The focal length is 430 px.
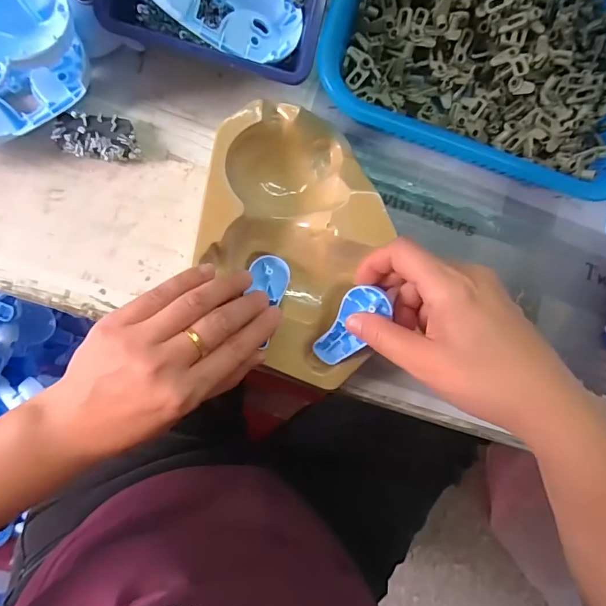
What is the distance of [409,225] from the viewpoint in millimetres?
358

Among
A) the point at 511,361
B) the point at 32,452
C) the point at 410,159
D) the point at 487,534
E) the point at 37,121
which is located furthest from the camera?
the point at 487,534

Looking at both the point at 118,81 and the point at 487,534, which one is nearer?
the point at 118,81

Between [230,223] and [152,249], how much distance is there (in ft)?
0.266

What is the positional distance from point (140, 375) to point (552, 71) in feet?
1.227

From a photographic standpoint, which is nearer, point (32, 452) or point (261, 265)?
point (32, 452)

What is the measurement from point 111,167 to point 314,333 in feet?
0.644

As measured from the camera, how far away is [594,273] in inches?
14.93

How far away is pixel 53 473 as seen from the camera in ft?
0.816

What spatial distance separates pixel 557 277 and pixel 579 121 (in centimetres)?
12.6

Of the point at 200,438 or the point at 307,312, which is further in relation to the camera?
the point at 200,438

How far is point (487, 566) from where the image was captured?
3.561 ft

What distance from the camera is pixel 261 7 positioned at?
1.003ft

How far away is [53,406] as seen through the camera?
9.82 inches

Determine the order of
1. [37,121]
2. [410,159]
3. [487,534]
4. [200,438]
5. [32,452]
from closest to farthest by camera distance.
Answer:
[32,452] → [37,121] → [410,159] → [200,438] → [487,534]

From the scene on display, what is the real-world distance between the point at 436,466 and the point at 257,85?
18.16 inches

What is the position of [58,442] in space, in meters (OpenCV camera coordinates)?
(-0.139, 0.079, 0.247)

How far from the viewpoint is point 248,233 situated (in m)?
0.299

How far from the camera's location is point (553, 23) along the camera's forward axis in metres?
0.333

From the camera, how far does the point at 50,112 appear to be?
302 mm

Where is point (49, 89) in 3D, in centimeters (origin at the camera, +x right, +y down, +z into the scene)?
(-18.2, -15.4, 30.6)

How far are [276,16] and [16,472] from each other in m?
0.339

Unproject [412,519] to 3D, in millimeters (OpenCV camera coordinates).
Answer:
(131, 257, 516)
